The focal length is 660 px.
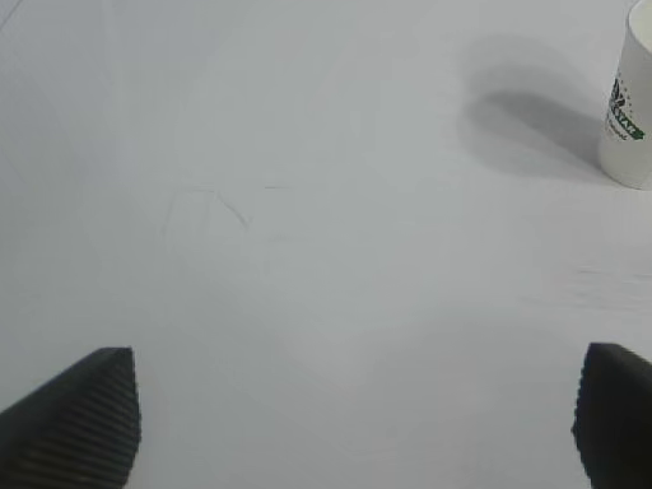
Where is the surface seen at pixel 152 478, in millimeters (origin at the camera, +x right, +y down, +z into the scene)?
(-94, 126, 366)

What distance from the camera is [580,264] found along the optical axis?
0.43 m

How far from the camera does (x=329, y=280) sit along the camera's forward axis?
0.43 metres

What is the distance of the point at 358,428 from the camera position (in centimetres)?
37.5

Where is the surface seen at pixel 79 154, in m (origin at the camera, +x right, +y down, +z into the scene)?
(-0.185, -0.068, 0.509)

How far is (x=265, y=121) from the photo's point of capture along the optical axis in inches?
20.62

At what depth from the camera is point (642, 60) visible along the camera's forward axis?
1.242 ft

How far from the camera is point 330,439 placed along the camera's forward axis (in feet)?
1.22

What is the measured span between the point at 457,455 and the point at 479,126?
0.856ft

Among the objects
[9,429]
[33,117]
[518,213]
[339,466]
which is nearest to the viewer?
[9,429]

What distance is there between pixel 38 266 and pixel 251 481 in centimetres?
20.7

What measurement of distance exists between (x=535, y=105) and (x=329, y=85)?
0.555ft

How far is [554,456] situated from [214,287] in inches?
9.06

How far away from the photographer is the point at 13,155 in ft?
1.68

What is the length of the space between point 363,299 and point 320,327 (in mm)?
34

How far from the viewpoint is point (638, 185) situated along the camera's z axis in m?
0.46

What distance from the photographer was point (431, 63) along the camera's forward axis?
55.8 cm

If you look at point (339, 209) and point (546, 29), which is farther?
point (546, 29)

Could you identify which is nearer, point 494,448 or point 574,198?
point 494,448

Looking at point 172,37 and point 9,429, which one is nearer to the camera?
point 9,429

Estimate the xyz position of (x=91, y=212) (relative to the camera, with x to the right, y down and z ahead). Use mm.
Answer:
(-165, -23, 476)

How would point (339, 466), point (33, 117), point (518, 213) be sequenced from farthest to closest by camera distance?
point (33, 117)
point (518, 213)
point (339, 466)

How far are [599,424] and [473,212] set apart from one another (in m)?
0.35
